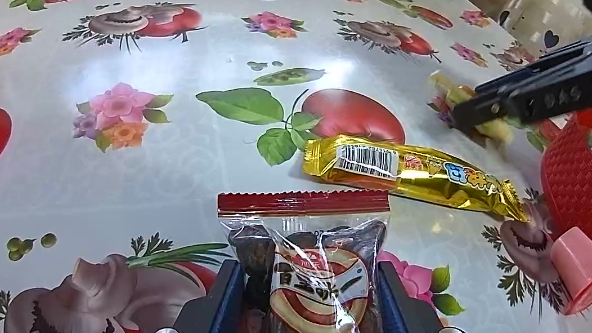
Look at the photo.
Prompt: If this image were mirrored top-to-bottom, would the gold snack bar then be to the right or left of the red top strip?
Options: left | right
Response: right

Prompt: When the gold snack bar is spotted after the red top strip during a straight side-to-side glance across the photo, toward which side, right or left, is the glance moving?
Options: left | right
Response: right

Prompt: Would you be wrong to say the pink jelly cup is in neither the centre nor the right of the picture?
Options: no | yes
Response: yes

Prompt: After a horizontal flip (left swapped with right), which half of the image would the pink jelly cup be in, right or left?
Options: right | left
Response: left

